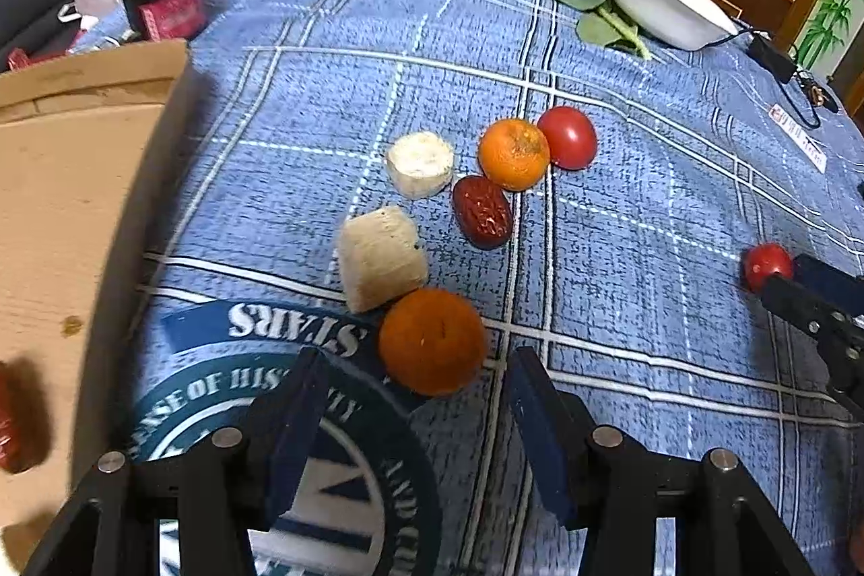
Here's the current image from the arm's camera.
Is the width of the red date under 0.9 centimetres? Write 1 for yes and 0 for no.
0
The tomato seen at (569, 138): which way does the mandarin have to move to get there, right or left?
right
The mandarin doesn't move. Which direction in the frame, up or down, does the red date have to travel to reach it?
down
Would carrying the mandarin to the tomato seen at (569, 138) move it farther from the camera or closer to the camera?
farther
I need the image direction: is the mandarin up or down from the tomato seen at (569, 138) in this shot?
down
